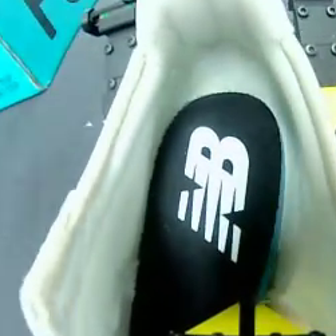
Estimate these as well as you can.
Question: does point (58,110) sit closer to the lens than the insole at (213,198) does
Answer: No.

Question: Estimate the distance between the camera and point (16,111). Give it in centimetres.
Answer: 27.6

Question: In this picture, how far from the camera is point (207,79), in centimetres?
Answer: 11.8

